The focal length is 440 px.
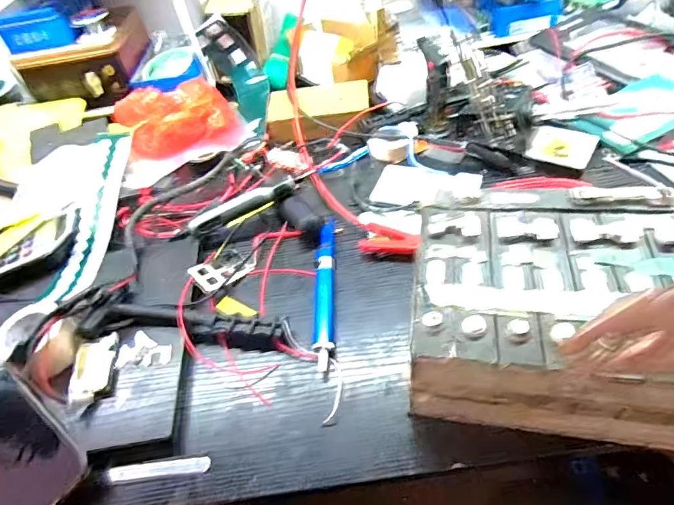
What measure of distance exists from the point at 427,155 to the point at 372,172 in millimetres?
78

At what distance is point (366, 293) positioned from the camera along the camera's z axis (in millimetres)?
468

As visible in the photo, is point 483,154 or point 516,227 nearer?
point 516,227

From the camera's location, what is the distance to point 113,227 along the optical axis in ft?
1.85

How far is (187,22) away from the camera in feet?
2.23

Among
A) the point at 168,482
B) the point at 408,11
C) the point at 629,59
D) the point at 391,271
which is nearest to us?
the point at 168,482

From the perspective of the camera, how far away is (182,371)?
41.3cm

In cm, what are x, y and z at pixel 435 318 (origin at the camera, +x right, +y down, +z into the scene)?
(6.8, 4.6, 31.1)

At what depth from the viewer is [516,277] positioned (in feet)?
1.10

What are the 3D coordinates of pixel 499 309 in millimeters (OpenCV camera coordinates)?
(116, 40, 317)

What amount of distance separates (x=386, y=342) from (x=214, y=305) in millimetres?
186

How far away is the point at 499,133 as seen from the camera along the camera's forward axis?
1.945ft

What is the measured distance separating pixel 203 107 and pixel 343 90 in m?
0.21

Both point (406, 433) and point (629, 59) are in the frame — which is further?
point (629, 59)

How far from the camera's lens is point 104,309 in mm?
444

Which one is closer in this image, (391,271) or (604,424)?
(604,424)

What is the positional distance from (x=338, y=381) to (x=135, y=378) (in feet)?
0.62

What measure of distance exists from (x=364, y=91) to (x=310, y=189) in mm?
190

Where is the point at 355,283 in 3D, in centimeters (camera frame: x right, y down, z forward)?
(2.0, 3.3, 47.6)

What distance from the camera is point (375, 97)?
691 mm

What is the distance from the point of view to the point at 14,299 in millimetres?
473

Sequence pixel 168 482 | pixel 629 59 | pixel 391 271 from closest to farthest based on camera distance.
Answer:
pixel 168 482
pixel 391 271
pixel 629 59

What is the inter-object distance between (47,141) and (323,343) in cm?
53.3
